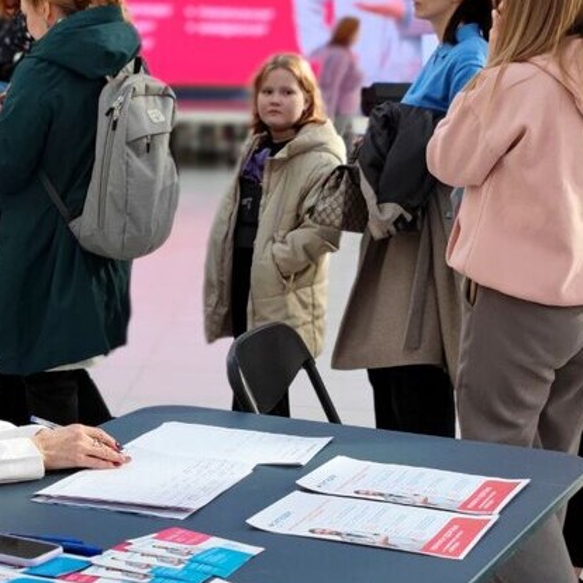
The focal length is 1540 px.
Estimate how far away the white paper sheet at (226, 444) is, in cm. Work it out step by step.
Edge pixels: (135, 438), (320, 451)
Physical size across the line of sight: about 31.2 cm
Apparent size = sqrt((320 - 135)^2 + (451 - 438)^2) = 185 px
Depth = focal length * physical size / apparent size = 1540 * 31.2 / 185 = 259.7 cm
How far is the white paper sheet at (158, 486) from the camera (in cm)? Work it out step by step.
Edge pixels: (35, 495), (253, 465)
Physical size across the line of sight: about 33.1 cm
Apparent size = sqrt((253 - 35)^2 + (495 - 465)^2) = 220 px
Depth = focal length * physical size / apparent size = 1540 * 33.1 / 220 = 231.7 cm
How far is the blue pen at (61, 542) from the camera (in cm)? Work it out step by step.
Edge pixels: (10, 534), (102, 551)
Physical size across the line of sight: about 12.1 cm
Apparent size = sqrt((102 - 10)^2 + (551 - 534)^2) = 94 px
Depth = focal length * physical size / apparent size = 1540 * 12.1 / 94 = 198.2 cm
